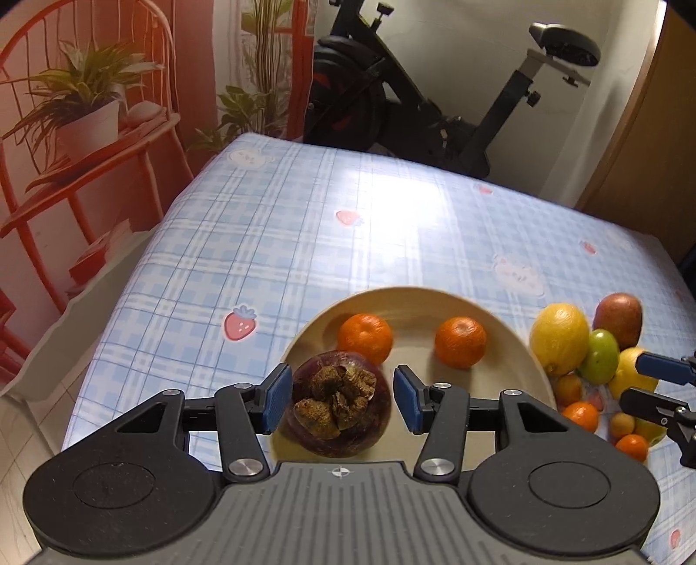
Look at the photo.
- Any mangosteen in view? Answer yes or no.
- Yes
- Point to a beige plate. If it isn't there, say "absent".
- x=513, y=348
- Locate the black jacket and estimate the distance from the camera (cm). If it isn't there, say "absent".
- absent
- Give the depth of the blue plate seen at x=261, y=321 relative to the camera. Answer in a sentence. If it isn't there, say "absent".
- absent
